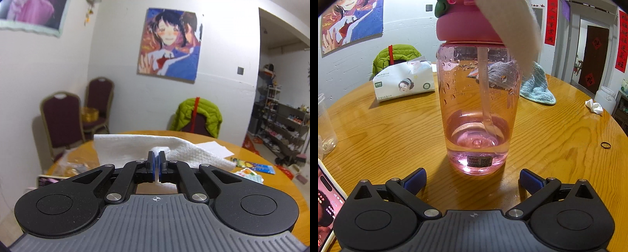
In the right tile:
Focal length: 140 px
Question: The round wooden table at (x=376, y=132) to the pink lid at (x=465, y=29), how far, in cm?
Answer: 23.0 cm.

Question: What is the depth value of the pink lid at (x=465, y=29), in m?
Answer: 0.065 m.

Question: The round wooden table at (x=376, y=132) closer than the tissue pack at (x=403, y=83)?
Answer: Yes.

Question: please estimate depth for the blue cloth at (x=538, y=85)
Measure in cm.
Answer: 33.3 cm.

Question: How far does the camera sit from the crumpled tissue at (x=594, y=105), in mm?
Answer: 296 mm.

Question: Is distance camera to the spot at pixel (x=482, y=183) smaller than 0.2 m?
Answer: Yes.

